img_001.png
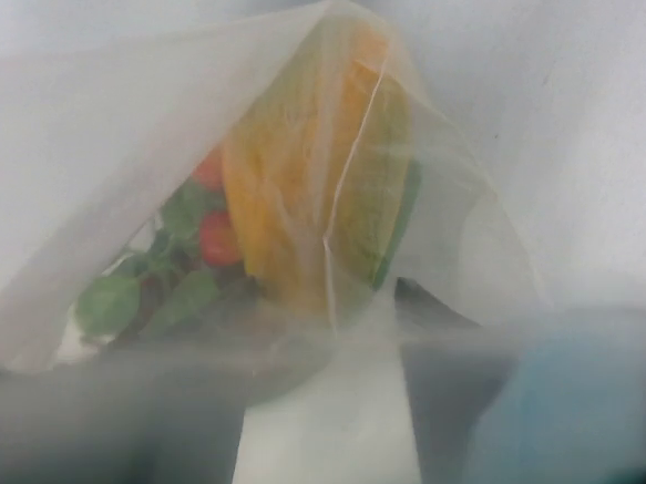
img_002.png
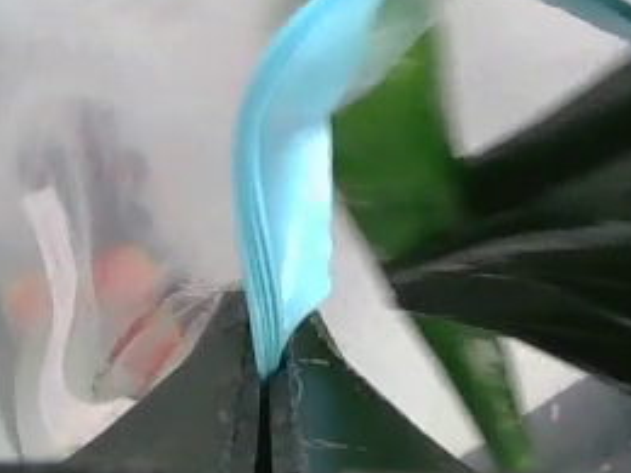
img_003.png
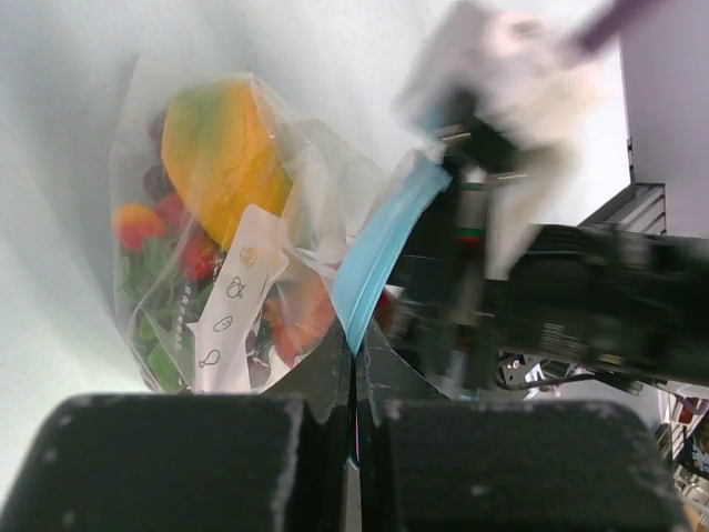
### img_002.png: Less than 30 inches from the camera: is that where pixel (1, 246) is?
Yes

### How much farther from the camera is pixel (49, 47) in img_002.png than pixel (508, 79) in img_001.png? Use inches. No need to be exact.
6 inches

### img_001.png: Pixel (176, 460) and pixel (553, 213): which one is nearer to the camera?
Pixel (176, 460)

